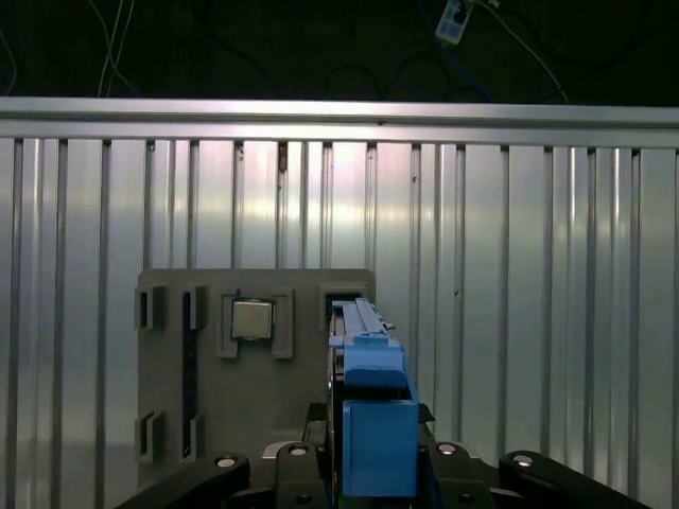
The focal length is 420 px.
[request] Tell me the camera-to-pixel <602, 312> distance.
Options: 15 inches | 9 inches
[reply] 15 inches
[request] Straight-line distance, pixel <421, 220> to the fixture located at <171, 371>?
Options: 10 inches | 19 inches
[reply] 10 inches
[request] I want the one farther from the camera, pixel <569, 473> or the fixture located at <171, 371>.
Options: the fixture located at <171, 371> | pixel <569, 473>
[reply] the fixture located at <171, 371>
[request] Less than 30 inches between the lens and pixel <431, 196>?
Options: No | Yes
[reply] Yes
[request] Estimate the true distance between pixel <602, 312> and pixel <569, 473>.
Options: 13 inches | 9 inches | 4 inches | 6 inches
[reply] 13 inches
